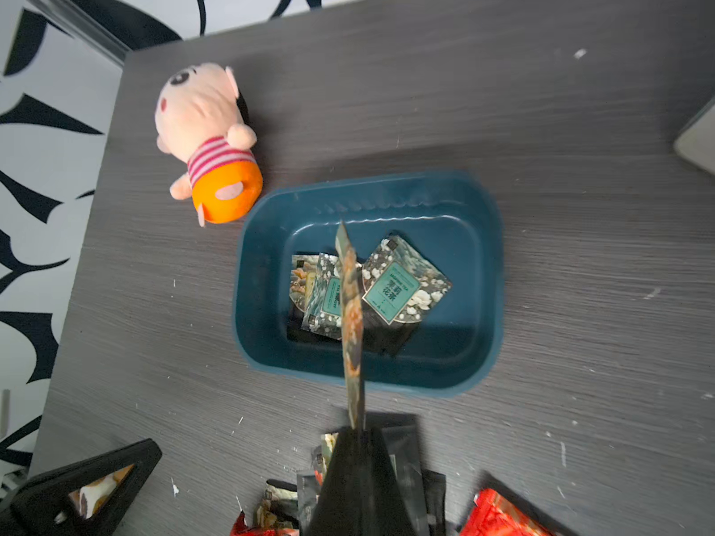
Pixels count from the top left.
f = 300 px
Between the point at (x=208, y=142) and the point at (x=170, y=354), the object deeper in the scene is the point at (x=170, y=354).
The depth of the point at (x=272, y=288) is 34.4 cm.
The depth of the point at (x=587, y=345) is 23.4 cm.
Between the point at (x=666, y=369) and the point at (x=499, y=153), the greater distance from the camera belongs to the point at (x=499, y=153).
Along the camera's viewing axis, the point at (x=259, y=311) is 32.8 cm out.
